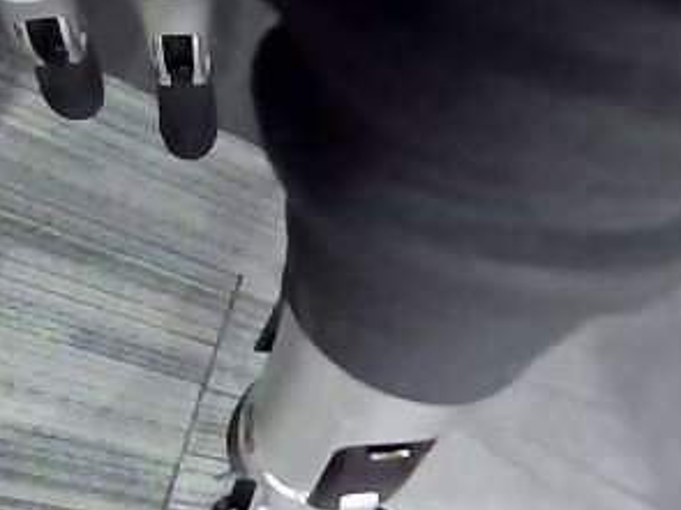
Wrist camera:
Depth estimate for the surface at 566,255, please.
7.4 cm

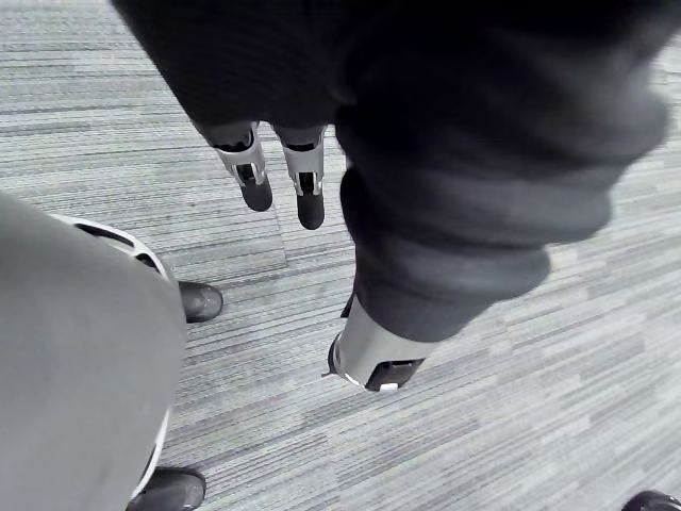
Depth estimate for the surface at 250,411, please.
56.0 cm

